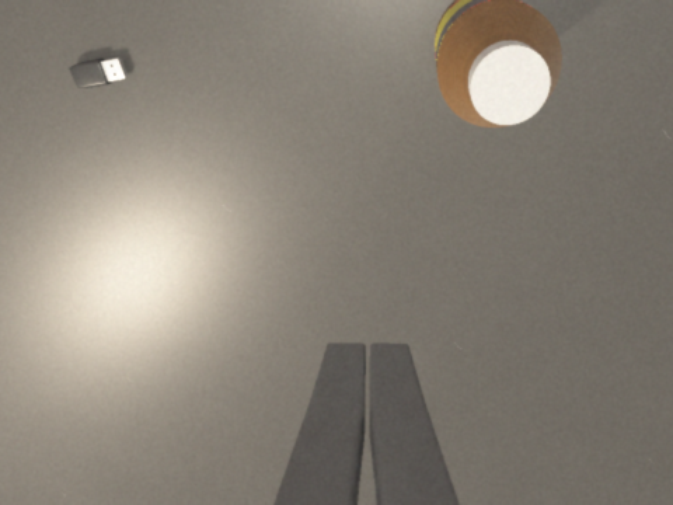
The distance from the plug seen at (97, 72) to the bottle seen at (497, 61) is 257 millimetres.
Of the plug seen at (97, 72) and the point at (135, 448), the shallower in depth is the plug seen at (97, 72).
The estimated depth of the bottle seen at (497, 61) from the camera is 201 millimetres.
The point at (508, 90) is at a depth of 206 millimetres.
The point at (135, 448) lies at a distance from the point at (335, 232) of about 320 millimetres.
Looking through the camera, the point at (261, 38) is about 328 millimetres away.
